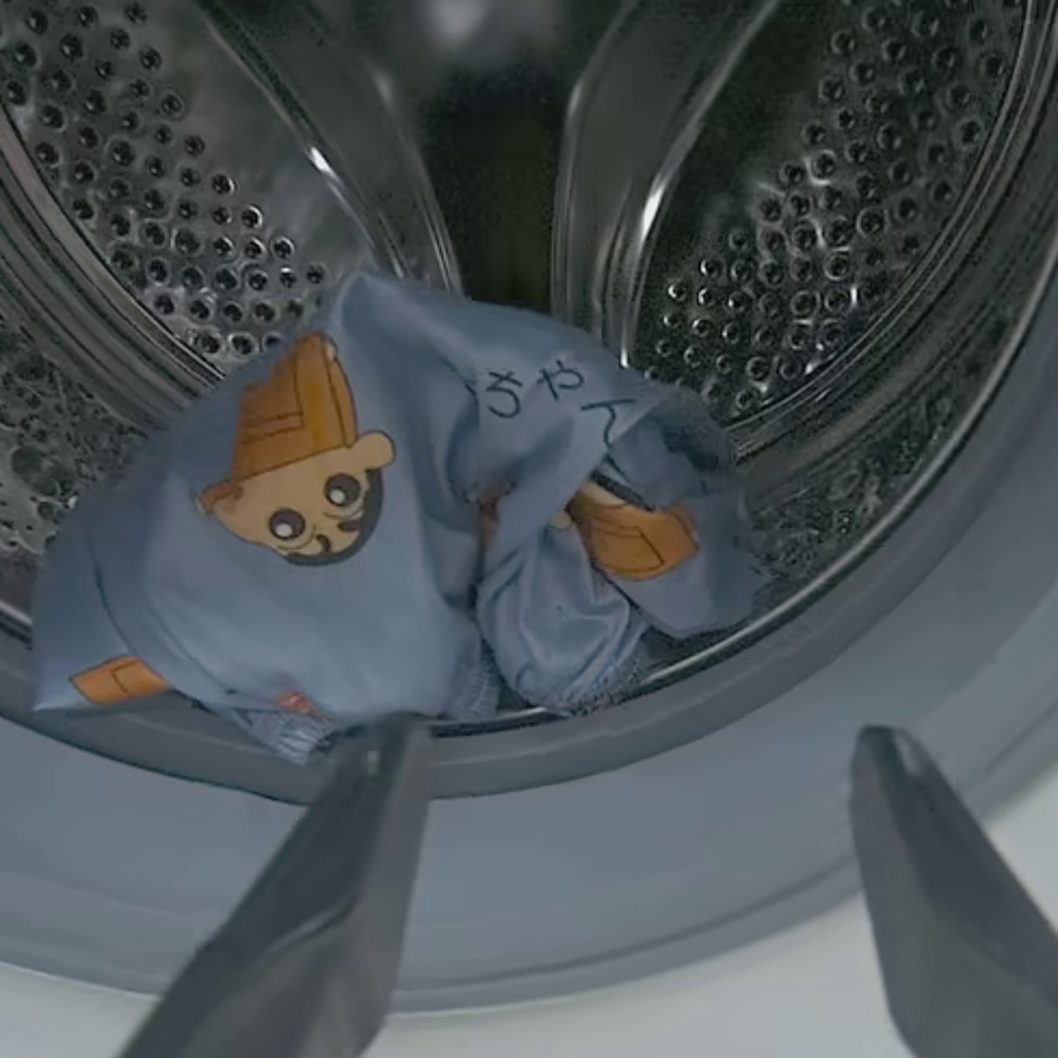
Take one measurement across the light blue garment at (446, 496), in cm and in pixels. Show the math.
True size ~ 17.4 cm
Edge pixels: (47, 566), (725, 448)
Size in pixels = sqrt((725 - 47)**2 + (566 - 448)**2) = 688 px
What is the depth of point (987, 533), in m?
0.185
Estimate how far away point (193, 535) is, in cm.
23.9
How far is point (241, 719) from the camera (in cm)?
26.0
